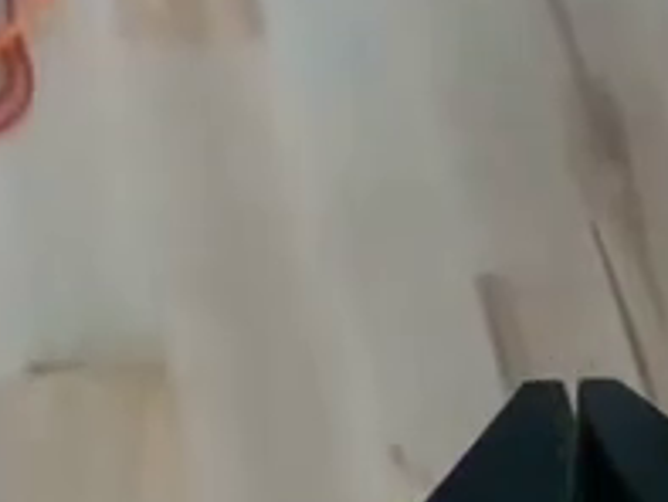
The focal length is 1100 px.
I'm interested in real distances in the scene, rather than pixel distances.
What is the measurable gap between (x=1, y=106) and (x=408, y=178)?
4.36 inches

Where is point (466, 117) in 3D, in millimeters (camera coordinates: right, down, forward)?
(41, -41, 338)

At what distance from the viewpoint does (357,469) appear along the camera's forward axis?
28.3cm

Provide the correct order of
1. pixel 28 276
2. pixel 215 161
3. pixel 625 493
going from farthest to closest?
1. pixel 215 161
2. pixel 28 276
3. pixel 625 493

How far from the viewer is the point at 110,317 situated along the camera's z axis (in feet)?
0.934

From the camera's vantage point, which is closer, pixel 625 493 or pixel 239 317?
pixel 625 493

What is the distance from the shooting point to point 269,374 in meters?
0.288

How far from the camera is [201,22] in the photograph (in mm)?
329

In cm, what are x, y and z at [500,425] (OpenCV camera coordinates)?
(1.4, 1.5, 9.2)

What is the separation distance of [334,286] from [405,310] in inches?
0.81

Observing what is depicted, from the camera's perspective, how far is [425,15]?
13.78 inches

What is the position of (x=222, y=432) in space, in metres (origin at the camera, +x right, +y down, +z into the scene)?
(-0.026, 0.045, 0.279)

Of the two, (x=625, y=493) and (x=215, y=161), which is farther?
(x=215, y=161)

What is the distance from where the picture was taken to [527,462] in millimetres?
84

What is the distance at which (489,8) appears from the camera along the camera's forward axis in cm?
35.9

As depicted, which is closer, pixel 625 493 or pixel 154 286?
pixel 625 493

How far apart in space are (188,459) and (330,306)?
5.6 centimetres

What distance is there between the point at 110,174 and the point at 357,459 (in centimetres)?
9.9

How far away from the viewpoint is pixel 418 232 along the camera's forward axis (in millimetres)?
317

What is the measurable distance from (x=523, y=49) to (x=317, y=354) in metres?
0.129

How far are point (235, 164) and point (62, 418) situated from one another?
8.3 cm

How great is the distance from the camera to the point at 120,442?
0.272m

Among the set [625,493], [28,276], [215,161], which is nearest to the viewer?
[625,493]
